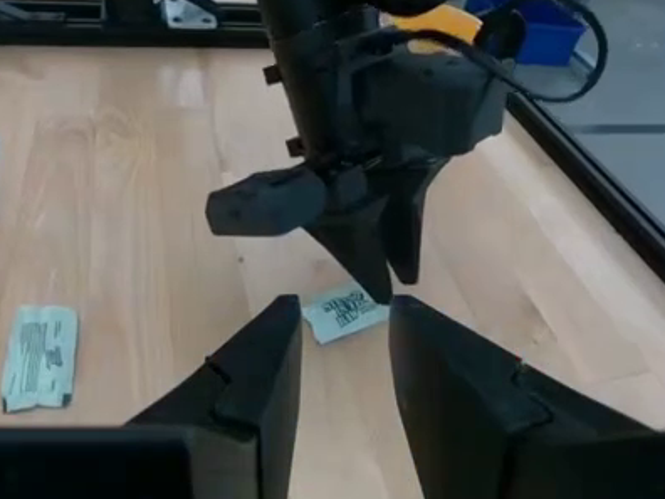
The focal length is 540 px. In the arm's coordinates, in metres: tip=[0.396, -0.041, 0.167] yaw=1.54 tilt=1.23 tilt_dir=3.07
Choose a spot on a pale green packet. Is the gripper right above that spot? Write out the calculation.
Pale green packet: pixel (42, 343)
Going straight down, the gripper lands: below the image
Offset right in the image ≈ -0.123 m
Offset up in the image ≈ 0.103 m
Image right, in the arm's axes = (cos(yaw), sin(yaw)) = (cos(1.54), sin(1.54)) = (0.031, 1.000)
Image up, in the arm's axes = (-sin(yaw), cos(yaw)) = (-1.000, 0.031)
Move = offset right × image right + offset up × image up = -0.123 × (0.031, 1.000) + 0.103 × (-1.000, 0.031) = (-0.107, -0.120) m
New position = tip + move = (0.396, -0.041) + (-0.107, -0.120) = (0.289, -0.161) m
Length of the move = √((-0.107)² + (-0.120)²) = 0.161 m
Lined up (within 0.02 m)? 0.161 ≥ 0.02, so no
